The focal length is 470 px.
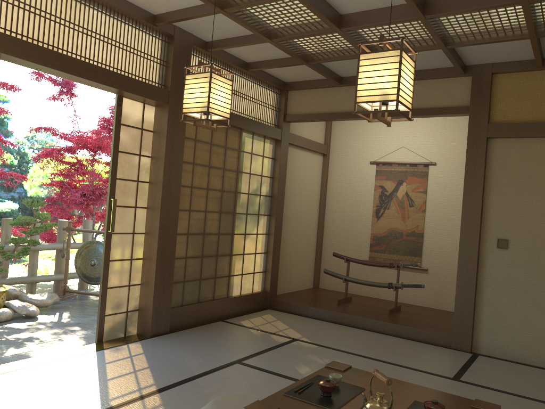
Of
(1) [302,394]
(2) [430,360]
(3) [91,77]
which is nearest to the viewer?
(1) [302,394]

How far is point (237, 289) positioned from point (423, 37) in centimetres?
347

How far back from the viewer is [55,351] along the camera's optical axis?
420 cm

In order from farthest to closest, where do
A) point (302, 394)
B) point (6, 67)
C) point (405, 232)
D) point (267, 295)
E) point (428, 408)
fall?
point (6, 67) → point (405, 232) → point (267, 295) → point (302, 394) → point (428, 408)

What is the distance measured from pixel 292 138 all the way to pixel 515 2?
348cm

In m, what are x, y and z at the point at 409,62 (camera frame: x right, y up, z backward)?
(0.67, 0.69, -2.31)

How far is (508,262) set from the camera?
477 cm

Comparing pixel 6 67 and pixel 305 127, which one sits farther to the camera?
pixel 6 67

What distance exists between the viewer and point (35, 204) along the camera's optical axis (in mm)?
5435

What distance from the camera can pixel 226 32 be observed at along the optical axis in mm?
4605

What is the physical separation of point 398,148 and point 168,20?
12.8ft

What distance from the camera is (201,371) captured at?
3688mm

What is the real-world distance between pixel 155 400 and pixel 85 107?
8.70 meters

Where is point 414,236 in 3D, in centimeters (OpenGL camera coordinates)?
(200, -45, -662)

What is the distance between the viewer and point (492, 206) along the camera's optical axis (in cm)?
488

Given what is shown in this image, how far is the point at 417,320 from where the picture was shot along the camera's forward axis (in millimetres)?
5591

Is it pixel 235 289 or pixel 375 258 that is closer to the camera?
pixel 235 289

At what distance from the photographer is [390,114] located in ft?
17.9

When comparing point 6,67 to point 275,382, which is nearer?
point 275,382

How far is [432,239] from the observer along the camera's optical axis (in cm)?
651

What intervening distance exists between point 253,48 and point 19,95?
6.64m

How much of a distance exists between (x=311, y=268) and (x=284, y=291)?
80cm

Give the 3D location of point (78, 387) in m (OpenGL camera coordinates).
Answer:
(-1.31, -1.24, -3.20)
